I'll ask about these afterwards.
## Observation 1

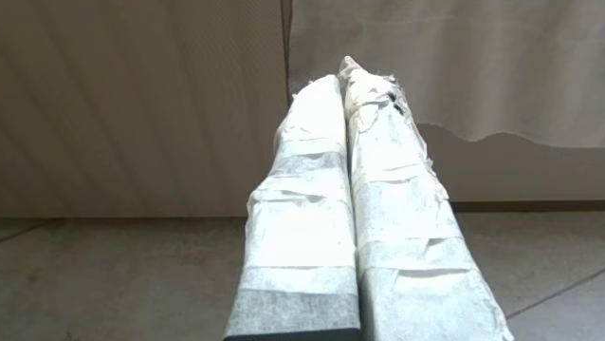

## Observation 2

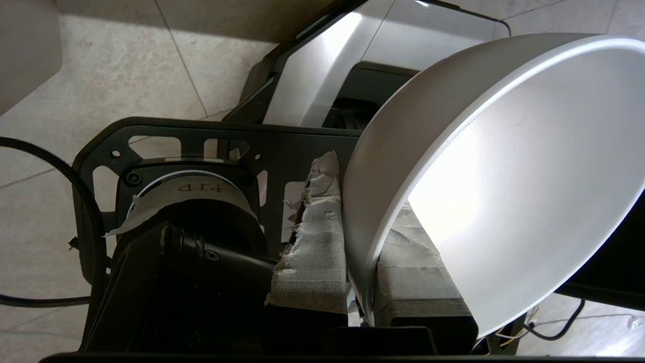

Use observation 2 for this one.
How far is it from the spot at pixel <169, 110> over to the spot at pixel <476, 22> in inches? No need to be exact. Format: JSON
{"result_in": 21}
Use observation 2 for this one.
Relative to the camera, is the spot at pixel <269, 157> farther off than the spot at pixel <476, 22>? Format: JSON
{"result": false}
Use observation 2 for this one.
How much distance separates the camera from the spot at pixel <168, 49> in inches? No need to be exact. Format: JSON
{"result_in": 22}
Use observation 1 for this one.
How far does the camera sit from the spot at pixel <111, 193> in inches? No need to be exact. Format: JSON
{"result_in": 25}
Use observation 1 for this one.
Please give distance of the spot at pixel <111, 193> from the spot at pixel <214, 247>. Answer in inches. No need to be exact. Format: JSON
{"result_in": 6}
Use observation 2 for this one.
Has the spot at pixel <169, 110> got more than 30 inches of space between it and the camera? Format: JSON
{"result": false}
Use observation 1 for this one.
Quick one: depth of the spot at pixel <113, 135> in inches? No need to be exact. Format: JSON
{"result_in": 21}
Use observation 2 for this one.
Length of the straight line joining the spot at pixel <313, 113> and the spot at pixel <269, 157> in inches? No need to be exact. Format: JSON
{"result_in": 9}
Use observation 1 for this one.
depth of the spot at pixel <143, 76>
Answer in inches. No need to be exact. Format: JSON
{"result_in": 18}
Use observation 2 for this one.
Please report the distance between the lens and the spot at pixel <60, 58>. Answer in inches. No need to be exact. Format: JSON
{"result_in": 20}
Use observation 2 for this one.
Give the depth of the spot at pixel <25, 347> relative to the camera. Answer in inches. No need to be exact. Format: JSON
{"result_in": 29}
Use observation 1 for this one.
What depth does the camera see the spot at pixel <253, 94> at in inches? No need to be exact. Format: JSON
{"result_in": 18}
